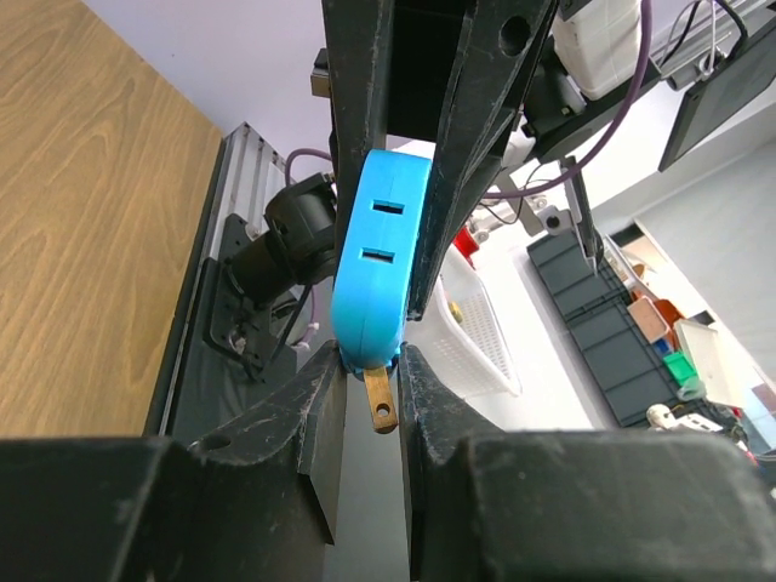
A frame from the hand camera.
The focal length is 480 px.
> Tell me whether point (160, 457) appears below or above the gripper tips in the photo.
Below.
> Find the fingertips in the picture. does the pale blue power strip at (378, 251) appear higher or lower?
Higher.
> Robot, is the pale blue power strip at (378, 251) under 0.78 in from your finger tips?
No.
